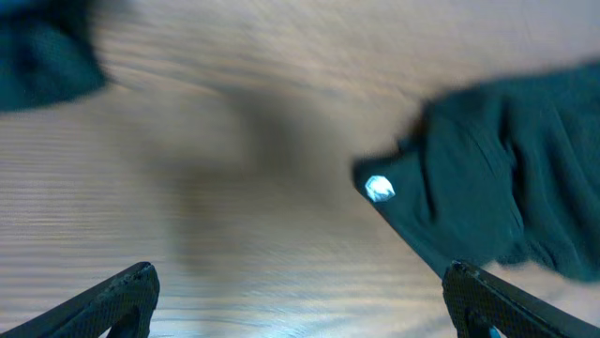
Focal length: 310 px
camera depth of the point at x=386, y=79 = 29.4cm.
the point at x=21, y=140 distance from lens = 21.5cm.
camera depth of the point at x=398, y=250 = 24.7cm.
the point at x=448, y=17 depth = 33.6cm.
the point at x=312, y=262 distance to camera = 23.1cm.
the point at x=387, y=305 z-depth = 23.3cm.
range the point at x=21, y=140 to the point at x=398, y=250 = 29.4cm.
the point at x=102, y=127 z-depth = 22.9cm.
